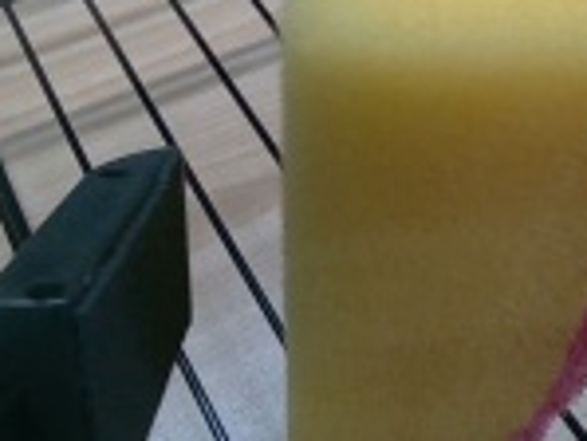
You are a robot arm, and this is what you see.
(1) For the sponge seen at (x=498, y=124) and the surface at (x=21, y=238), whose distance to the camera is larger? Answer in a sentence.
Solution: Between the sponge seen at (x=498, y=124) and the surface at (x=21, y=238), the more distant from the lens is the surface at (x=21, y=238).
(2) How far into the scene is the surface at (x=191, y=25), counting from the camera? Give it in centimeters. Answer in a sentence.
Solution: The distance between the lens and the surface at (x=191, y=25) is 24.2 centimetres.
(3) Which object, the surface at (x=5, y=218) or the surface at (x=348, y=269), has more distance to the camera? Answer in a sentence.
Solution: In terms of distance to the camera, between the surface at (x=5, y=218) and the surface at (x=348, y=269) the larger belongs to the surface at (x=5, y=218).
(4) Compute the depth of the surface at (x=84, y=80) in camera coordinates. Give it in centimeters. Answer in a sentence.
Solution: By my estimate, the surface at (x=84, y=80) is 23.4 centimetres from the camera.
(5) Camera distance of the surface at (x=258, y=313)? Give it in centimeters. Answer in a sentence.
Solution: From the lens, the surface at (x=258, y=313) is about 19.5 centimetres away.
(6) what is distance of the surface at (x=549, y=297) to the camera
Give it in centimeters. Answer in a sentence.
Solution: The surface at (x=549, y=297) has a depth from the camera of 6.4 centimetres.
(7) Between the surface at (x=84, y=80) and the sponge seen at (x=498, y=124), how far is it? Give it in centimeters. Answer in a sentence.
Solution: Taking depth into account, the sponge seen at (x=498, y=124) and the surface at (x=84, y=80) are 19.9 centimetres apart.
